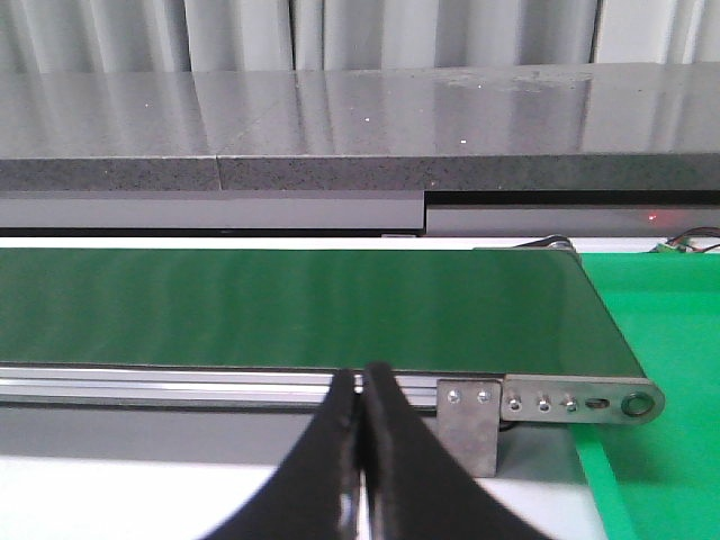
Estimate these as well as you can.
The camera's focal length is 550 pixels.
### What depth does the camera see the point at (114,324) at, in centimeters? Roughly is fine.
Estimated at 35 centimeters.

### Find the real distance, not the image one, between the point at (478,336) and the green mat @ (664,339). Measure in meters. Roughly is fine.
It comes to 0.20 meters.

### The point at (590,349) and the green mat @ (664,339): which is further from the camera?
The green mat @ (664,339) sits farther back.

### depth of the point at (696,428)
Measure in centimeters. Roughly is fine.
Around 34 centimeters.

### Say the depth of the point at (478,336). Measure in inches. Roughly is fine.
Maybe 13 inches.

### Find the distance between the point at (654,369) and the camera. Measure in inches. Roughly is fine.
Estimated at 16 inches.

